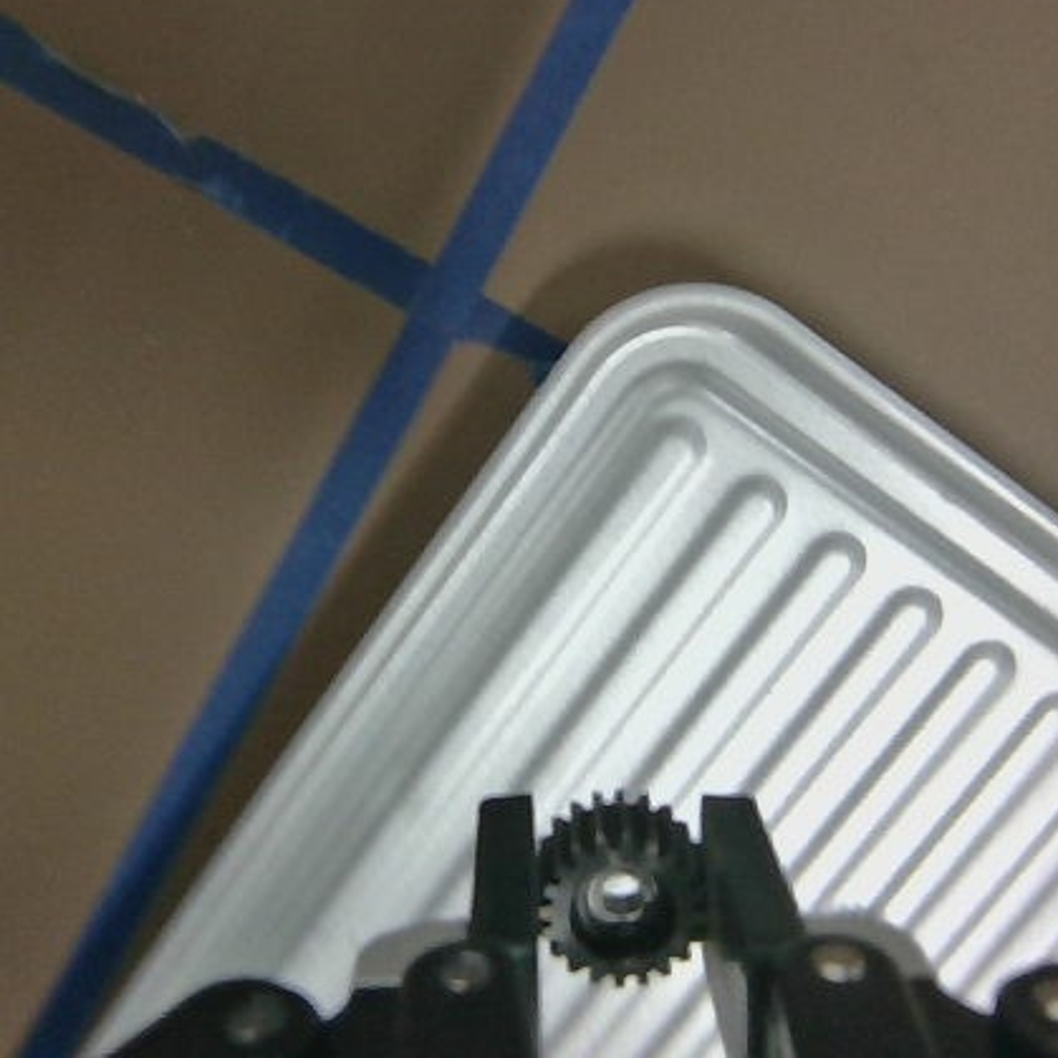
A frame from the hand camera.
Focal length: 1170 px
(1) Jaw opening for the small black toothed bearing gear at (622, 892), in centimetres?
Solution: It measures about 1.8 cm.
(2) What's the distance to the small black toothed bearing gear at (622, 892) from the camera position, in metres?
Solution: It's about 0.140 m away.
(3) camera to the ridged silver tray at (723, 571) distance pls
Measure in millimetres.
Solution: The ridged silver tray at (723, 571) sits about 230 mm away.
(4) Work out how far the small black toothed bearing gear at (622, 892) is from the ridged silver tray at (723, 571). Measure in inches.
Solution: I'd say 3.9 in.
